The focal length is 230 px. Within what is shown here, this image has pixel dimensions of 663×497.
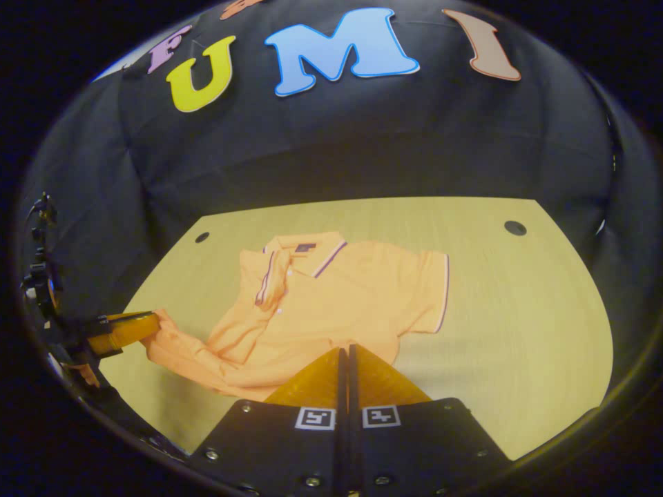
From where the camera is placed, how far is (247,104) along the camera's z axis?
45.5cm

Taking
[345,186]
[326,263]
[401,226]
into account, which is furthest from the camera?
[345,186]

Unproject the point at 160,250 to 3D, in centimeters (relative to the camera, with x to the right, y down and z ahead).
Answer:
(-81.8, 0.2, 82.5)

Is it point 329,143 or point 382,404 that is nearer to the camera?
point 382,404

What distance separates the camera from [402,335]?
0.810ft

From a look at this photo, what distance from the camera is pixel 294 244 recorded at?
0.446 metres

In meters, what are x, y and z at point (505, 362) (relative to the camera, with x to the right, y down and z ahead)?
(0.207, 0.155, 0.169)

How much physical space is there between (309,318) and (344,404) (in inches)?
9.00

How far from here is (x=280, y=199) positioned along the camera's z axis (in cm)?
64.2

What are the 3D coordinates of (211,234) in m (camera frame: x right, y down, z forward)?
(-0.359, -0.050, 0.594)

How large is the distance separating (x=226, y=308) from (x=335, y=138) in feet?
1.583

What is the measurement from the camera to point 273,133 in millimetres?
504

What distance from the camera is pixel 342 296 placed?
0.317m

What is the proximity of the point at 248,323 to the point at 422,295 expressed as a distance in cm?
25.1

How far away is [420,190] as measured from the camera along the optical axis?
518mm

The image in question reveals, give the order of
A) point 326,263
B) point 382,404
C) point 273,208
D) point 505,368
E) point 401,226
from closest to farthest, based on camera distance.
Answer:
point 382,404 → point 505,368 → point 326,263 → point 401,226 → point 273,208

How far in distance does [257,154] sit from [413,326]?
0.604 metres

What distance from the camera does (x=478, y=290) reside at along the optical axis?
26.5 centimetres

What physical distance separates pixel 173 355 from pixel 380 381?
0.794 ft

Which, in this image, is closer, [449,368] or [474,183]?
[449,368]

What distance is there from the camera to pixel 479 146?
388 mm

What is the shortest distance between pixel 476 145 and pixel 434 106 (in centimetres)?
14.6
